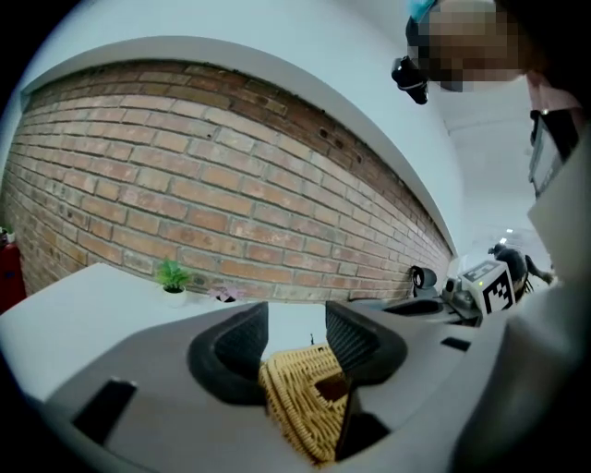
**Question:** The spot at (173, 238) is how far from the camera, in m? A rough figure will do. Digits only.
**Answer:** 0.30

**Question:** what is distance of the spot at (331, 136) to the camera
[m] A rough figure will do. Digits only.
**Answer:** 0.45

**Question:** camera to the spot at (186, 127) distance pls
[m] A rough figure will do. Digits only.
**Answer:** 0.27

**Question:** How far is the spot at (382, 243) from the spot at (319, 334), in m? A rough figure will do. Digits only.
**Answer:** 0.55

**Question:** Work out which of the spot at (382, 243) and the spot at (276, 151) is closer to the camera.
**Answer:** spot at (276, 151)

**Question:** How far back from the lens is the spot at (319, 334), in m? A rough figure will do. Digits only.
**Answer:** 0.33

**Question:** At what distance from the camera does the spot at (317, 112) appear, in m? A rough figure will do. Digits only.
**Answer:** 0.42

